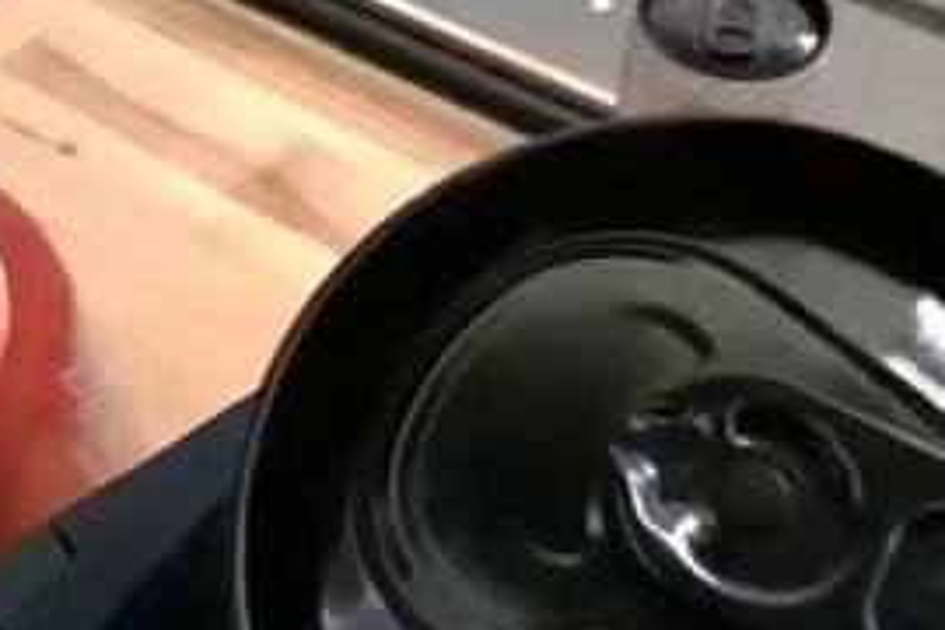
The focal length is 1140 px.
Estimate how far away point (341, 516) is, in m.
0.073
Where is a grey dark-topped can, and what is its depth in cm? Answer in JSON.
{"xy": [729, 15], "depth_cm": 31.5}
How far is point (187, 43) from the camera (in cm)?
52.2
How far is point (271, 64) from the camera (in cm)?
51.6
